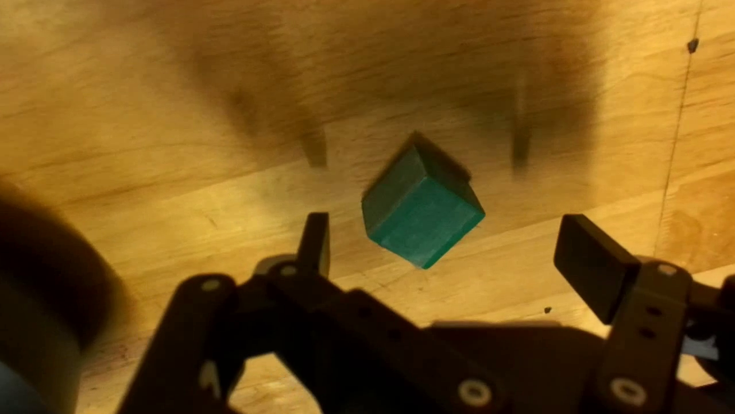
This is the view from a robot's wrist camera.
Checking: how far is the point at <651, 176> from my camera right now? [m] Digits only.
0.211

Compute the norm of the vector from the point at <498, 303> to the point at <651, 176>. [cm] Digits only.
10.4

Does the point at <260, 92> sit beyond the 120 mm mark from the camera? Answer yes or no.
Yes.

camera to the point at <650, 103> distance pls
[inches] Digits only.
7.5

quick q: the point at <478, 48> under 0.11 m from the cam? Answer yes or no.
No.

